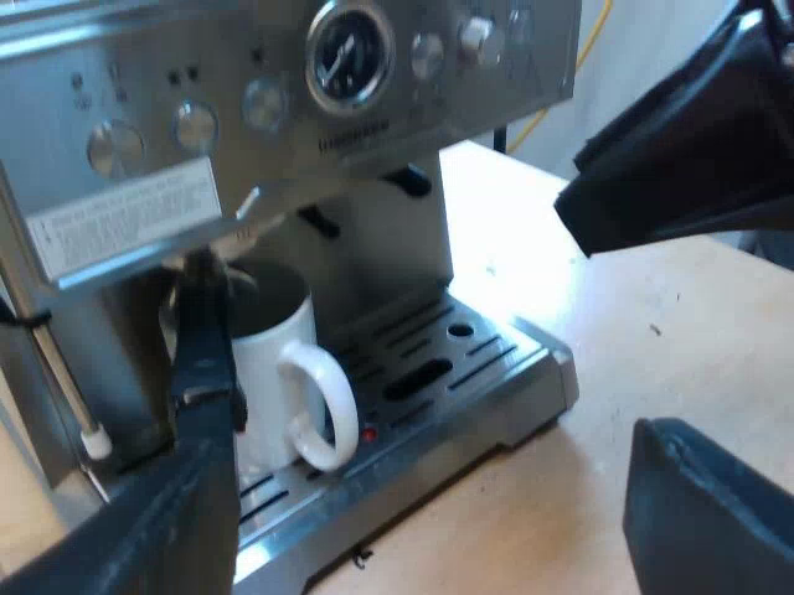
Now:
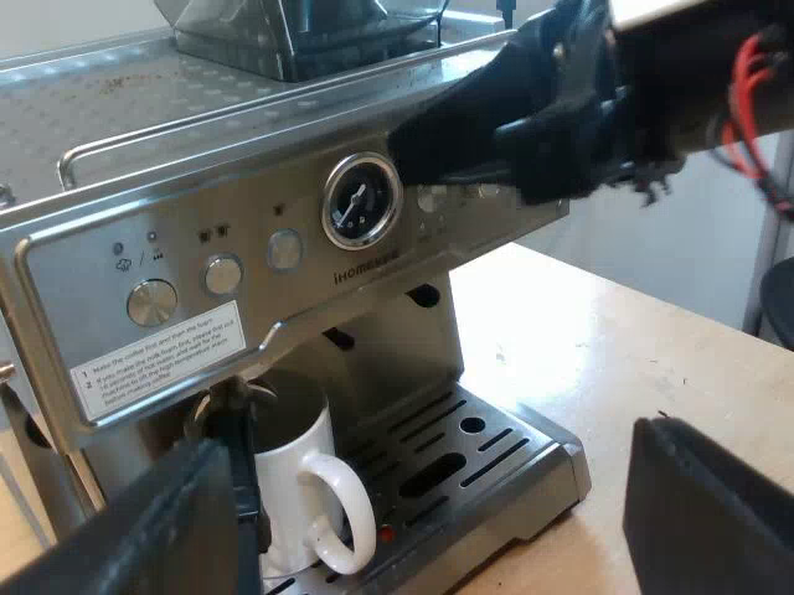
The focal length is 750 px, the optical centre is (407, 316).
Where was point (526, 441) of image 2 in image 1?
[515, 348]
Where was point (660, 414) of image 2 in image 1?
[652, 329]
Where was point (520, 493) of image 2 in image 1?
[507, 398]
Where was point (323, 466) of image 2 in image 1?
[305, 358]
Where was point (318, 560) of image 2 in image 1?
[298, 457]
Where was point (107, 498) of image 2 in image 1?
[76, 385]
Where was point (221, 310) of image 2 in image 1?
[193, 168]
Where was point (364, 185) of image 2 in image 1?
[352, 37]
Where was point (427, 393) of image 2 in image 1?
[414, 299]
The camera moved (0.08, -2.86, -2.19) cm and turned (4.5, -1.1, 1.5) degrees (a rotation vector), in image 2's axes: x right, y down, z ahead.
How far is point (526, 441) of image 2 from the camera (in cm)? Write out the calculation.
In image 1: (515, 348)
Lens distortion: small
Without the rotation = (515, 348) rotated by (-4.5, 1.1, -1.5) degrees = (532, 404)
Disparity in y = 404 - 441 = -37 px
Pixels from centre = 404 - 316 = 88 px
Depth = (focal length * move down - pixels from centre * move ahead) / disparity = (750 * (-2.86) - 88 * (-2.19)) / (-37) = (-2145 - (-192.72)) / (-37) = -1952.28 / (-37) = 52.8 cm
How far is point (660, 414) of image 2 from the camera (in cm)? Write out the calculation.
In image 1: (652, 329)
Lens distortion: small
Without the rotation = (652, 329) rotated by (-4.5, 1.1, -1.5) degrees = (670, 382)
Disparity in y = 382 - 414 = -32 px
Pixels from centre = 382 - 316 = 66 px
Depth = (focal length * move down - pixels from centre * move ahead) / disparity = (750 * (-2.86) - 66 * (-2.19)) / (-32) = (-2145 - (-144.54)) / (-32) = -2000.46 / (-32) = 62.5 cm
